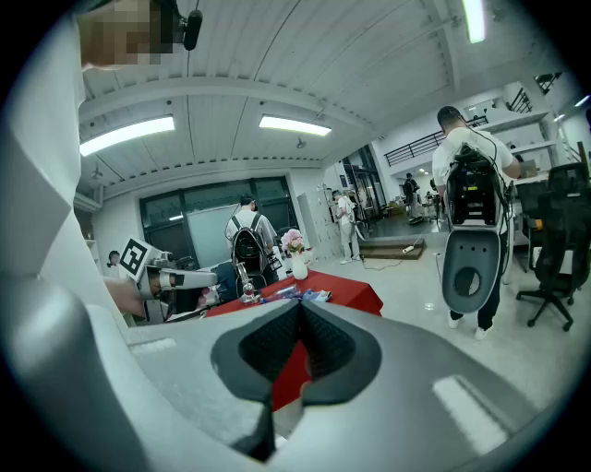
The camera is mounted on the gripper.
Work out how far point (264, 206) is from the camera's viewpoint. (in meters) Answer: 3.592 m
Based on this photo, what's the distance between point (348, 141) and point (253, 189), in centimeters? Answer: 283.6 cm
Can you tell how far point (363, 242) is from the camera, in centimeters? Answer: 354.0 cm
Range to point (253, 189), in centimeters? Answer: 350.6 cm
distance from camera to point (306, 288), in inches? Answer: 32.0 in
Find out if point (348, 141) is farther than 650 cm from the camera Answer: Nope
